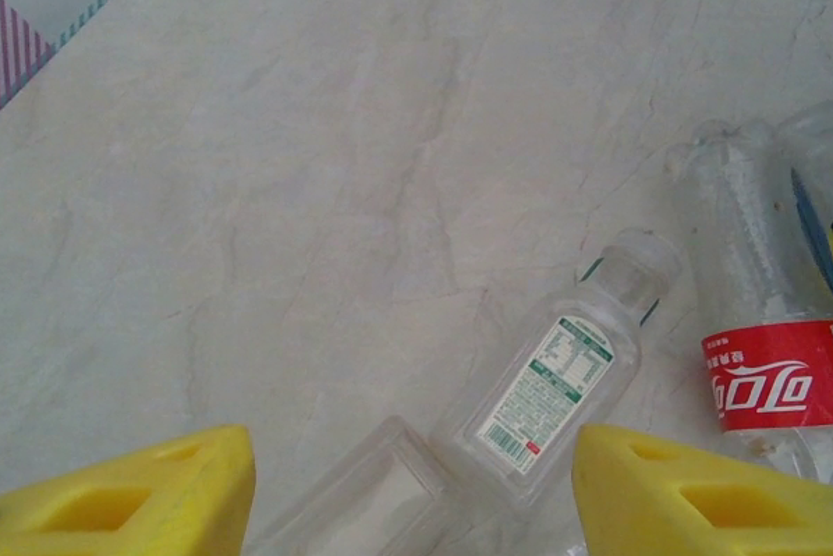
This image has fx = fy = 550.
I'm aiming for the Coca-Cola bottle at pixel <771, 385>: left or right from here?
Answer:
right
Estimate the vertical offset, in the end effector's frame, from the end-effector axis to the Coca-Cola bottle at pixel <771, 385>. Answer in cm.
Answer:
down 9.0
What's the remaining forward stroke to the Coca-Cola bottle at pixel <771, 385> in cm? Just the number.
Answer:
12.3
